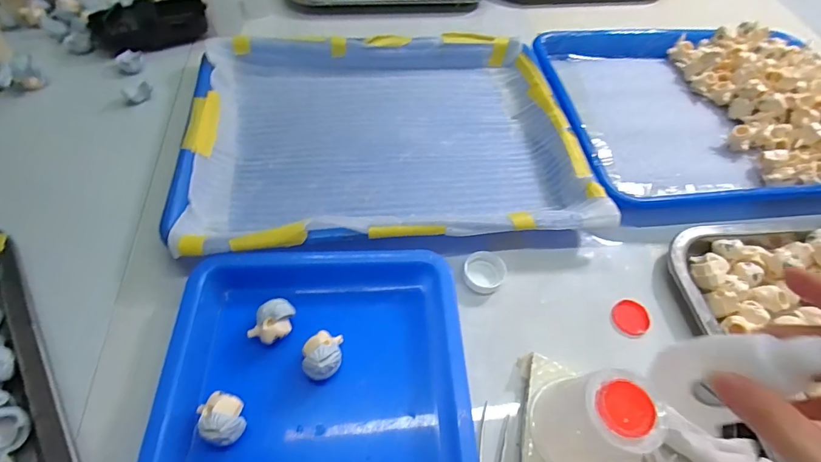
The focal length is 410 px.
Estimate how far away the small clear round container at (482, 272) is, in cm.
30.9
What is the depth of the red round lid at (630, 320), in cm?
30.0
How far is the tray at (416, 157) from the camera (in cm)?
37.2
